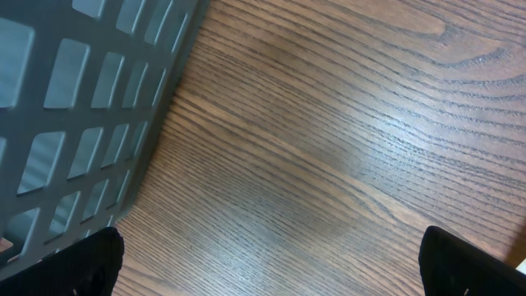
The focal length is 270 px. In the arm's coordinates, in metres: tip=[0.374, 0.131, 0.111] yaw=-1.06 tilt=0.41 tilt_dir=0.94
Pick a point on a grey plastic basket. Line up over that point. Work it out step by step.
Grey plastic basket: pixel (94, 53)
Where the gripper would land: (289, 179)
Offset right in the image ~ -0.073 m
Offset up in the image ~ 0.071 m
Image right, in the arm's axes = (cos(yaw), sin(yaw)) = (cos(-1.06), sin(-1.06)) = (0.489, -0.872)
Image up, in the arm's axes = (-sin(yaw), cos(yaw)) = (0.872, 0.489)
Move = offset right * image right + offset up * image up = -0.073 * (0.489, -0.872) + 0.071 * (0.872, 0.489) = (0.026, 0.098) m
Target = tip + move = (0.374, 0.131) + (0.026, 0.098) = (0.400, 0.229) m
Distance to move = sqrt(0.026**2 + 0.098**2) = 0.101 m
Lined up already (within 0.02 m)? 0.101 >= 0.02, so no
